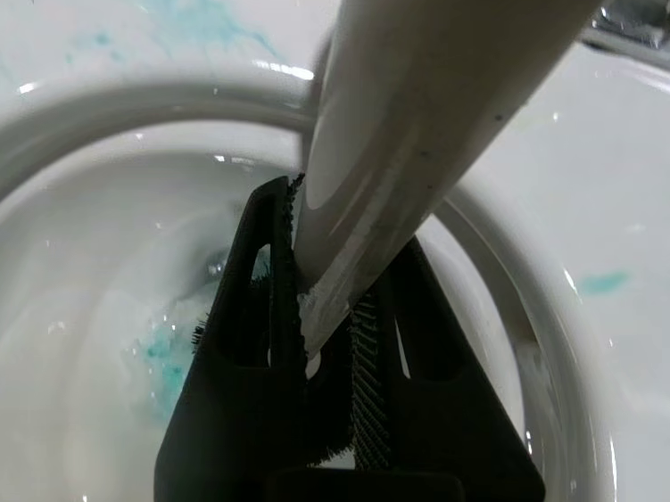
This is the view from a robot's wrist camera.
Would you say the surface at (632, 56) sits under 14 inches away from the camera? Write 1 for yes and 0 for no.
1

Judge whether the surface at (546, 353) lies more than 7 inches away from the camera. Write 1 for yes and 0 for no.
1

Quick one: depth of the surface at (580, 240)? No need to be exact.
8 inches

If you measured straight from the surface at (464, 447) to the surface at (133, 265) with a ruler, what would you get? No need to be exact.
11 inches

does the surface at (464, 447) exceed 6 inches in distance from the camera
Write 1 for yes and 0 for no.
0

